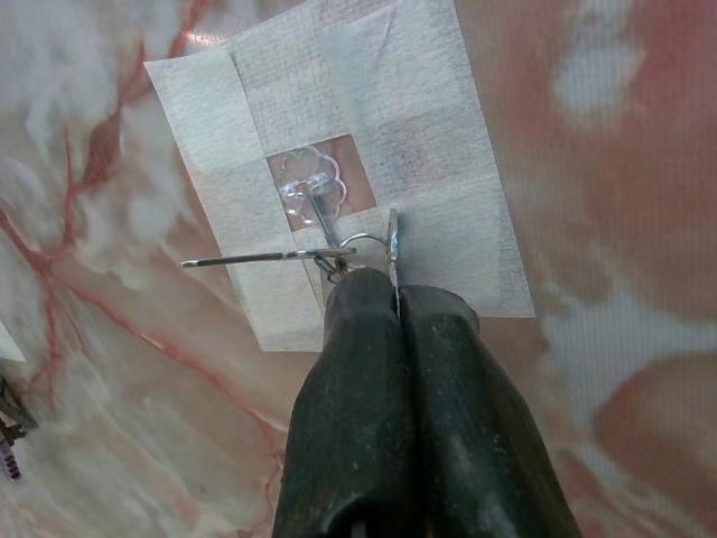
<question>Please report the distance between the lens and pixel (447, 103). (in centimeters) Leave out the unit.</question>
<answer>11</answer>
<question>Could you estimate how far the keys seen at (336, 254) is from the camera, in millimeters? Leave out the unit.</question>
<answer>144</answer>
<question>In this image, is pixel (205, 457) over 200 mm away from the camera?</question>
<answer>yep</answer>
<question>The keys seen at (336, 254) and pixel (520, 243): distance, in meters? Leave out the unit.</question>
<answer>0.06</answer>
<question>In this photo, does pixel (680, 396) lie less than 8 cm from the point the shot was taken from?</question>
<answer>nope</answer>
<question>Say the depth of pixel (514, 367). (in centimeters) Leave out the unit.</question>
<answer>13</answer>
